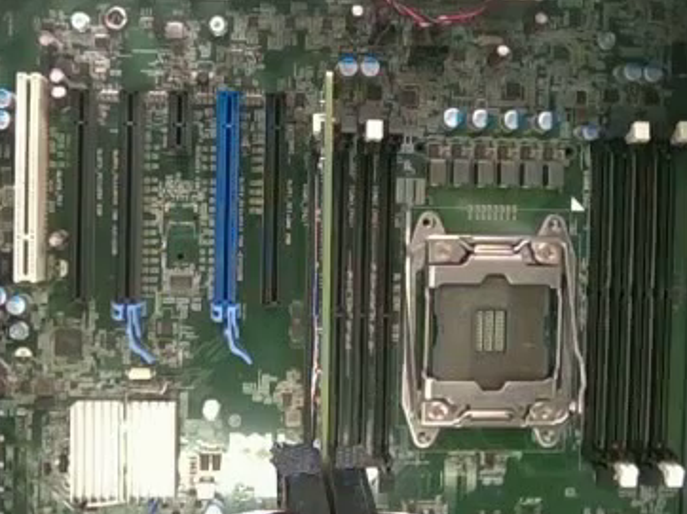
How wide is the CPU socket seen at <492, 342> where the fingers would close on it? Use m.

0.076 m

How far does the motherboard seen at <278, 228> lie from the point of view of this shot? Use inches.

12.7 in

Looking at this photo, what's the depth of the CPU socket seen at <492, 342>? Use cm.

32.6 cm

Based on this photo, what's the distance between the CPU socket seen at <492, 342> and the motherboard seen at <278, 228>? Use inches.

4.2 in

